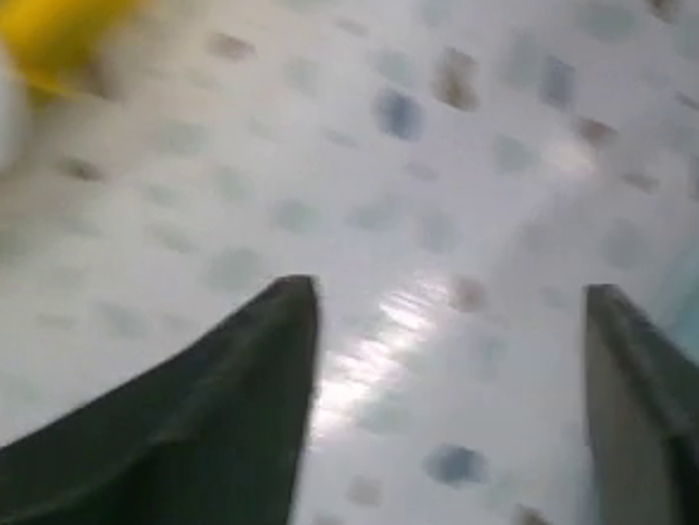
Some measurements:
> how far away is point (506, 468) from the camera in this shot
11.7 inches
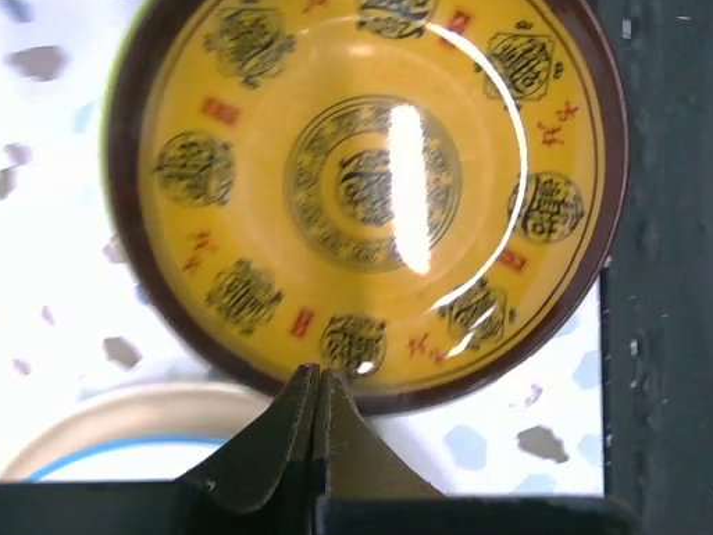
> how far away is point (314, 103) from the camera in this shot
6.6 inches
